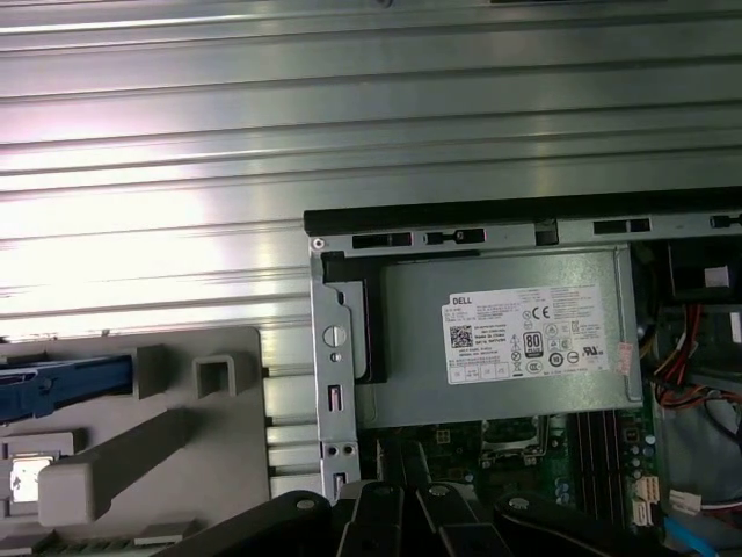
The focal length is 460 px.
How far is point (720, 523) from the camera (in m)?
0.36
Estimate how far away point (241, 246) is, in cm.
37.8
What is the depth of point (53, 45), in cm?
38.4
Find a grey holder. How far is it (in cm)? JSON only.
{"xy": [175, 446], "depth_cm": 34.7}
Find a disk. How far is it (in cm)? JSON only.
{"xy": [60, 384], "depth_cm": 25.4}
